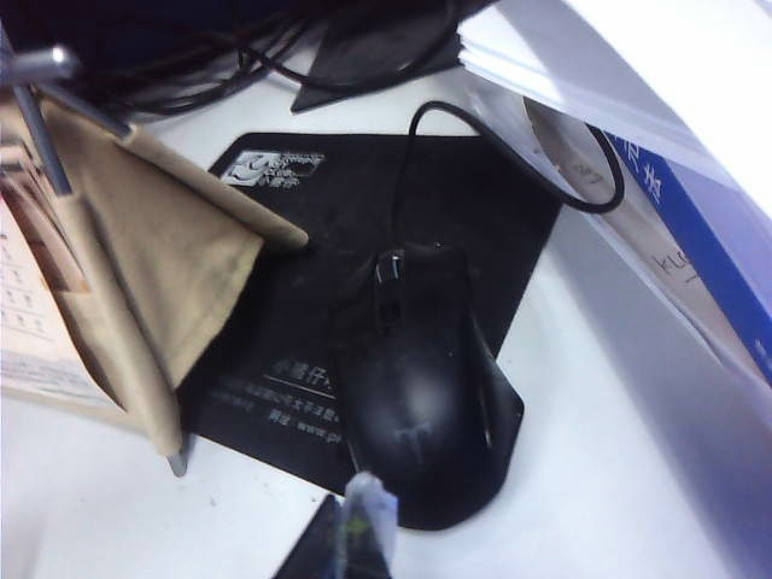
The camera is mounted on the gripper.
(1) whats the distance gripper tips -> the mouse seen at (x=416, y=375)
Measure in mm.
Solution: around 86 millimeters
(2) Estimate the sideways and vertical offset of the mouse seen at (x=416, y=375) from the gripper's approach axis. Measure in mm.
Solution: right: 15 millimeters / down: 37 millimeters
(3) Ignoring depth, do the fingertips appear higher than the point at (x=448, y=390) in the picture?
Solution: no
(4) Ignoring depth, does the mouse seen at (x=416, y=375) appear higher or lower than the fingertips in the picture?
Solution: higher
